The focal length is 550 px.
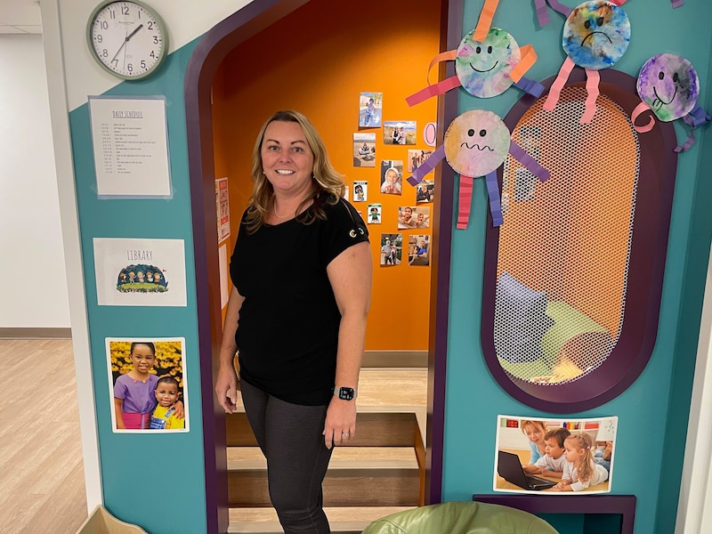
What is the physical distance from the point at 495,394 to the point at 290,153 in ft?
3.15

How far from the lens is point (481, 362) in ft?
5.51

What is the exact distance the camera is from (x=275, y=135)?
1.45 metres

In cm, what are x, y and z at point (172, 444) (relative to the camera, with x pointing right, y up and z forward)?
(-60, -58, 177)

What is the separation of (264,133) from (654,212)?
3.76ft

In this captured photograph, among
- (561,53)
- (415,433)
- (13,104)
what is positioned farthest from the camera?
(13,104)

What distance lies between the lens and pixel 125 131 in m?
1.57

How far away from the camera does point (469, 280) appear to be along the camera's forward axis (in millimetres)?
1623

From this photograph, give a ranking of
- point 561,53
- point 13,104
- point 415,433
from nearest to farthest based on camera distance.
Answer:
point 561,53
point 415,433
point 13,104

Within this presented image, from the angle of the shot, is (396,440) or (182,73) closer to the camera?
(182,73)

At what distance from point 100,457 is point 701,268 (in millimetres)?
1929

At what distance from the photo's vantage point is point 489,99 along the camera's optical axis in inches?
59.9

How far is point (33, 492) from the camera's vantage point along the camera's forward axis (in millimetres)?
2492

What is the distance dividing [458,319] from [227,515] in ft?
3.67

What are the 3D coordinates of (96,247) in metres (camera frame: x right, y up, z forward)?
(-0.78, 0.06, 1.64)

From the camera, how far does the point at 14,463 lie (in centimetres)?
272

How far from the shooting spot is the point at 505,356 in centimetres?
171

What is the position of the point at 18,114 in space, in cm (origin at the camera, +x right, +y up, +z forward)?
(-255, 115, 412)

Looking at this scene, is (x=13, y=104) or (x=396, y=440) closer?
(x=396, y=440)

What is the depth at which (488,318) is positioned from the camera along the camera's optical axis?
163 cm

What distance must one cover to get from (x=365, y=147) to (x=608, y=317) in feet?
5.48

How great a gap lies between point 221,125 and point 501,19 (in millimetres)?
1739

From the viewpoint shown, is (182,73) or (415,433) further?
(415,433)
